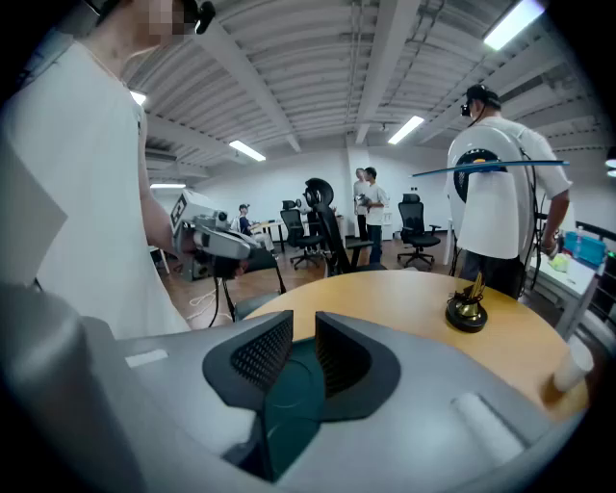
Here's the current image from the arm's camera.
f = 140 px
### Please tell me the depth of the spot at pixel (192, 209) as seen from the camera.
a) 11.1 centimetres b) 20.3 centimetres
b)

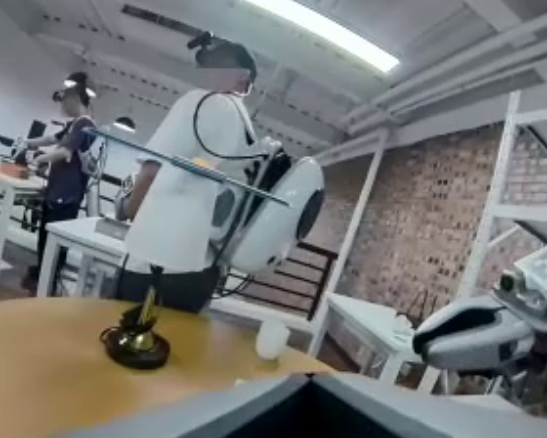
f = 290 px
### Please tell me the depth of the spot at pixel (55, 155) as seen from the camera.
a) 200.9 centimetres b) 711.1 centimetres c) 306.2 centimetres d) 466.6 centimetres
a)

